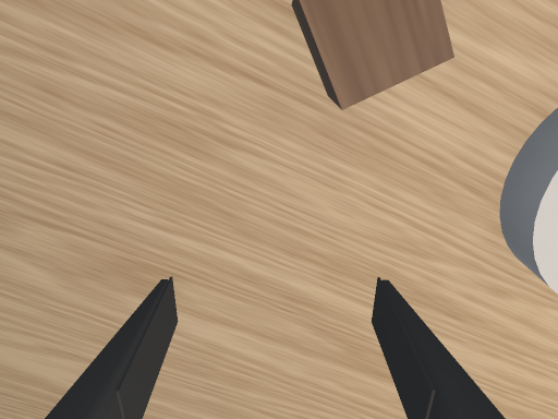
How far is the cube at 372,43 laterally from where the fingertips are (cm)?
2.9 cm right, approximately.

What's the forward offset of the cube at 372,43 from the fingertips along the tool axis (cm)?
Approximately 2.4 cm.

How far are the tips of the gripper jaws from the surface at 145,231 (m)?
roughly 0.090 m

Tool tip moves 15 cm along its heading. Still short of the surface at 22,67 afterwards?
no

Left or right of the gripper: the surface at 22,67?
Left!

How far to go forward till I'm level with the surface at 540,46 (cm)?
The surface at 540,46: 5.9 cm.

